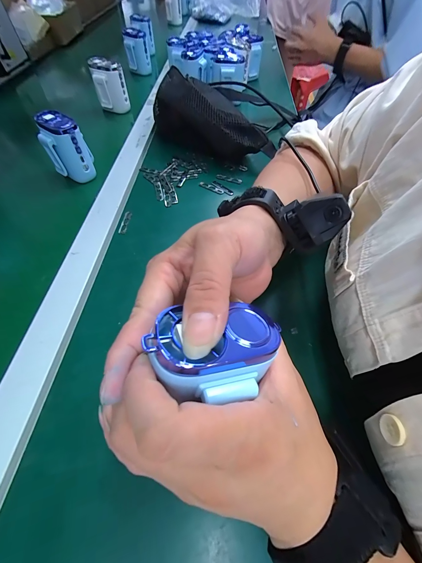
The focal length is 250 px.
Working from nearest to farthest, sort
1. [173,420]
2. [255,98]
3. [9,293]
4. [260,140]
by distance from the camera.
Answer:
[173,420]
[260,140]
[255,98]
[9,293]

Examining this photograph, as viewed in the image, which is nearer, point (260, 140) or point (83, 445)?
point (83, 445)

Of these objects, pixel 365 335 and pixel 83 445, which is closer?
pixel 365 335

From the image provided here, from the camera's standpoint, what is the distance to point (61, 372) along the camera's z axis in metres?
0.230

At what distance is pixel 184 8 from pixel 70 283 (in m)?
1.360

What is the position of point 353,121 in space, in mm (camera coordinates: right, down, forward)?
(138, -155, 242)

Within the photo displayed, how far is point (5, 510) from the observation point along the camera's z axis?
0.177 m

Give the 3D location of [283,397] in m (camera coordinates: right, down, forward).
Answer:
(0.038, 0.060, 0.130)

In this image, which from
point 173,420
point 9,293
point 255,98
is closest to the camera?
point 173,420

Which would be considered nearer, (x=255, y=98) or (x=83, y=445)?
(x=83, y=445)

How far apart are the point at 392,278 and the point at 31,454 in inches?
11.47

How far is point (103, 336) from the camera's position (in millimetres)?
254

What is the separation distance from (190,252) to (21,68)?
0.953 meters

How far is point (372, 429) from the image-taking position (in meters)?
0.155

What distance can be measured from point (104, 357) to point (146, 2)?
2.247 m

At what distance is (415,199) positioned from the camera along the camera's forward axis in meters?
0.162

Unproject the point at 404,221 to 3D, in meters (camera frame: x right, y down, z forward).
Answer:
(0.129, -0.040, 0.166)

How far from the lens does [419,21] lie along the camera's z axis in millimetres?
525

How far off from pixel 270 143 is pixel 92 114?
0.430m

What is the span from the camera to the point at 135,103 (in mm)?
712

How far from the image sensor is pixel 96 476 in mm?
194

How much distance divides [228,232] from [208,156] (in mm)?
364

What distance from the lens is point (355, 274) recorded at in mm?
177
